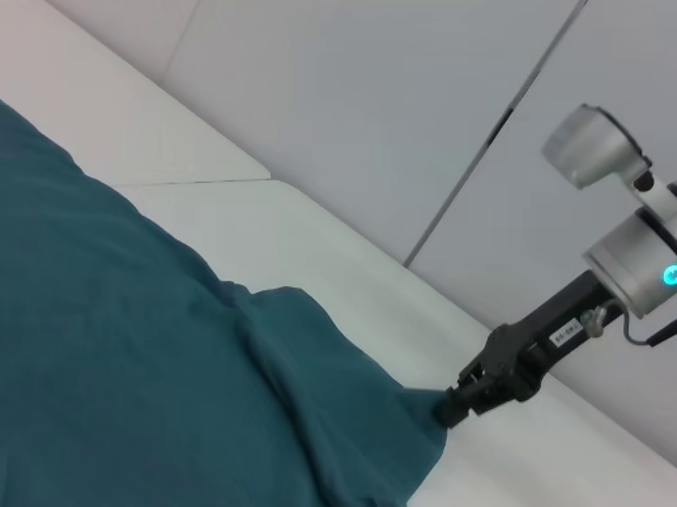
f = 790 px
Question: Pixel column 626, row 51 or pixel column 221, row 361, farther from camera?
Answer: pixel column 626, row 51

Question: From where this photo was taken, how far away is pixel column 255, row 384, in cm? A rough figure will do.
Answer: 48

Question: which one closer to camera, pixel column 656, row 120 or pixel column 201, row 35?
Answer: pixel column 656, row 120

